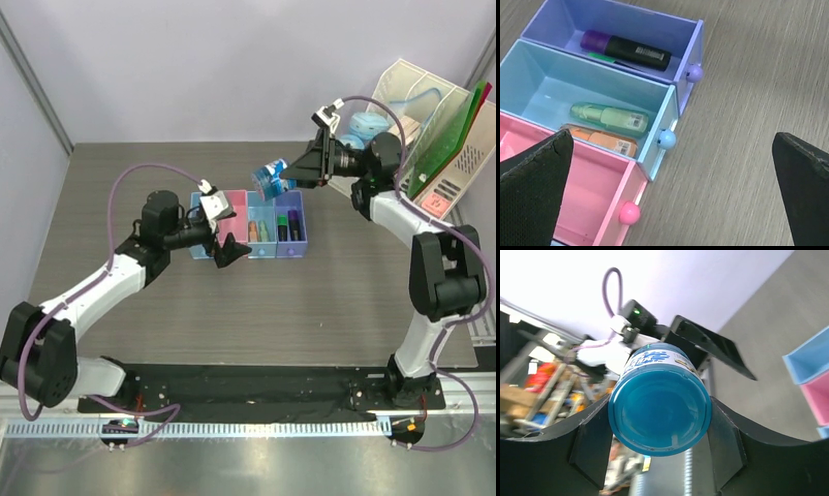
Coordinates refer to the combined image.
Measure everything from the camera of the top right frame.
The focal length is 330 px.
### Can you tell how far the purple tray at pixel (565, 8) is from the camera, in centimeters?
37.5

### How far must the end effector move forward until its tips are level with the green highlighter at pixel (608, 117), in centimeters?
12.3

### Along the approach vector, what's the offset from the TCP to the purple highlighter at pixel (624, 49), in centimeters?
20.5

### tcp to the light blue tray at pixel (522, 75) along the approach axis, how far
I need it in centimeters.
16.0

